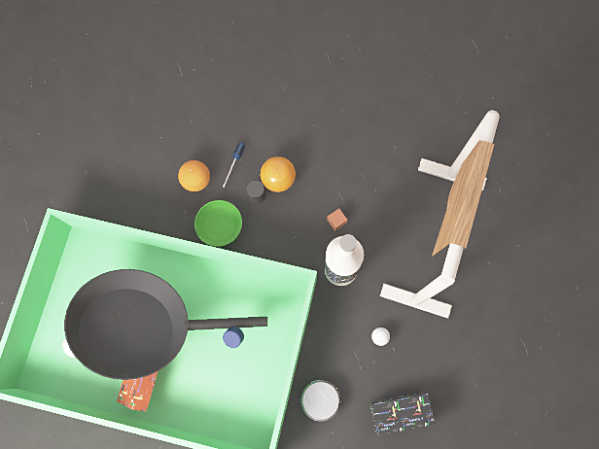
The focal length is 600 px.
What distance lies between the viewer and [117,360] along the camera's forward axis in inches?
47.46

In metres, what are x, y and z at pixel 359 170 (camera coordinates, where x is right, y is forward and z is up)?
(0.144, 1.439, 0.130)

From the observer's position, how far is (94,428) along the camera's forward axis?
4.306 ft

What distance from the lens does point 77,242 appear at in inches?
55.51

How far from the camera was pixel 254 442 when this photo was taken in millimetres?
1295

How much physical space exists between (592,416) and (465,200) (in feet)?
2.047

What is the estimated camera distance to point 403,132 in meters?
1.460

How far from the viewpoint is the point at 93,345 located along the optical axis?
1207 millimetres

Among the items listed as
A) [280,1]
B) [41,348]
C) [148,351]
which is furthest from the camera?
[280,1]

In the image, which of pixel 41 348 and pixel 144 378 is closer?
pixel 144 378

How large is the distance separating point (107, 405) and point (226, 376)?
266mm

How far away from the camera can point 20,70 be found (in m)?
1.523

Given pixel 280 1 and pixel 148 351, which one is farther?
pixel 280 1

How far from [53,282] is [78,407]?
11.64 inches

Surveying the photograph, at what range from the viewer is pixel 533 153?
144.0cm

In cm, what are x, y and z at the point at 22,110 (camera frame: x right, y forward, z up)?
(-68.5, 149.7, 28.3)

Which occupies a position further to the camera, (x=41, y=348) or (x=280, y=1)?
(x=280, y=1)

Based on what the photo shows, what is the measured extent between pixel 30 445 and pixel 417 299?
2.934 ft

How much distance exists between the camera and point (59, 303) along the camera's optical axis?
1.376 meters

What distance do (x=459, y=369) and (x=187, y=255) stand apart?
66.9 centimetres

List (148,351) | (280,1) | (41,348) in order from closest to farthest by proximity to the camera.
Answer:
(148,351) < (41,348) < (280,1)

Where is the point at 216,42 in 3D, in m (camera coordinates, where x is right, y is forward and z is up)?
(-0.211, 1.530, 0.464)

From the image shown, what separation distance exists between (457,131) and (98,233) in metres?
0.892
